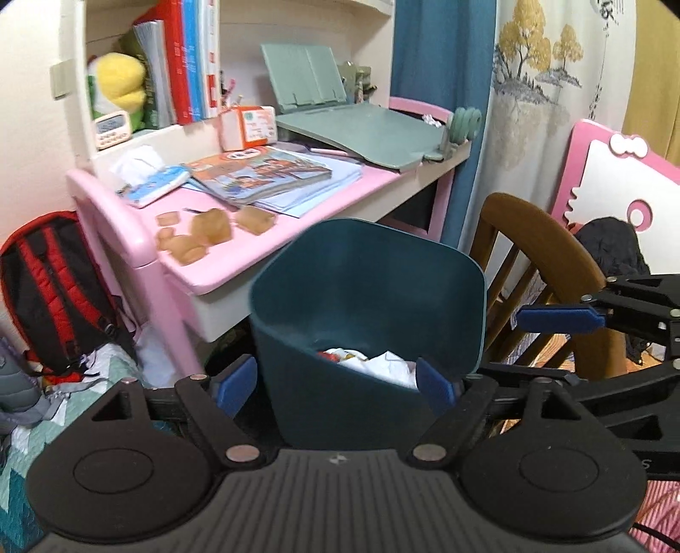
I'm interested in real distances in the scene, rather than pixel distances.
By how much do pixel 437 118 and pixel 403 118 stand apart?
264mm

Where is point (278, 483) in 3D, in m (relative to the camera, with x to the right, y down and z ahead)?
(-0.011, 0.037, 0.050)

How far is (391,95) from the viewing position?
3.710 feet

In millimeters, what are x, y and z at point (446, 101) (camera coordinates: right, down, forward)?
(421, -694, 1030)

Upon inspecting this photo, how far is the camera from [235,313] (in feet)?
1.227

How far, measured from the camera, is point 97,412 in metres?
0.069

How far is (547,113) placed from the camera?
2.737ft

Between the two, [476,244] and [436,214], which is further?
[436,214]

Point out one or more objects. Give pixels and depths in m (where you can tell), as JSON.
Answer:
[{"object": "dark teal trash bin", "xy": [366, 298], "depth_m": 0.476}, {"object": "pink desk", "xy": [264, 251], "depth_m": 0.358}, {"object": "tissue pack", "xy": [153, 187], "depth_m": 0.451}, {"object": "red-and-black backpack", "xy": [51, 289]}, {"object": "brown wooden chair", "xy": [548, 238], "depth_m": 0.388}]

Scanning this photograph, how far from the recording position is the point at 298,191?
0.450 metres

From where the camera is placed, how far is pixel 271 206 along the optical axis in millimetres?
417

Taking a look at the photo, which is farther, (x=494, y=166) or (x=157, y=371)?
(x=494, y=166)

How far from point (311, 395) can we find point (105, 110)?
60.2cm

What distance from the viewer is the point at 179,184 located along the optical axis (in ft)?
1.613

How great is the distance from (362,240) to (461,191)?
0.962 meters

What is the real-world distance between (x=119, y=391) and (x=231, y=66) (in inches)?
36.96

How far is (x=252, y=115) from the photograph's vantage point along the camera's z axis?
1.956ft

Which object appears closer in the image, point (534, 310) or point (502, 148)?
point (534, 310)
